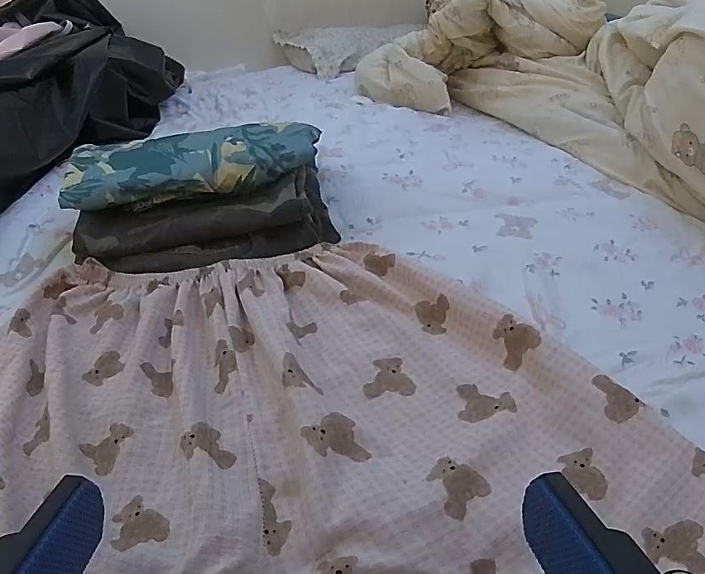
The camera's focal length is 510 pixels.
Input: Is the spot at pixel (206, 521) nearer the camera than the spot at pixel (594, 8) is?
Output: Yes.
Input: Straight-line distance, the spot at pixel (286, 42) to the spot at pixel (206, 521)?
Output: ~1.521 m.
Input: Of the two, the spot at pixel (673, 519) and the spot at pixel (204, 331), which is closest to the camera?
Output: The spot at pixel (673, 519).
